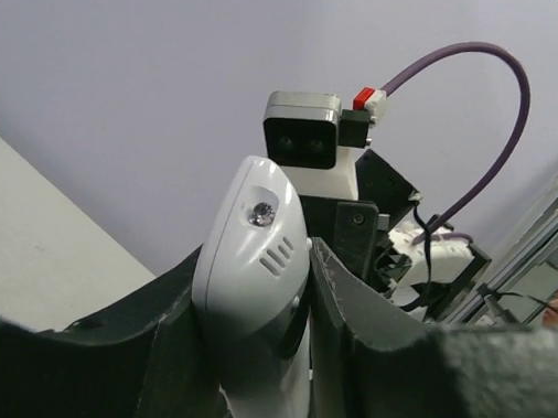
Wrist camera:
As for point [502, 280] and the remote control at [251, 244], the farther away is point [502, 280].
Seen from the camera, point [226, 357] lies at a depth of 102 mm.
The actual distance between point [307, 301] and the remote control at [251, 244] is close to 18 mm.
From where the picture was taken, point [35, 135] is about 825 mm away.
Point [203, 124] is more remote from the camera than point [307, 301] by 720 mm.
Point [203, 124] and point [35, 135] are 326 mm apart.
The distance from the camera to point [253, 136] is 809 mm.
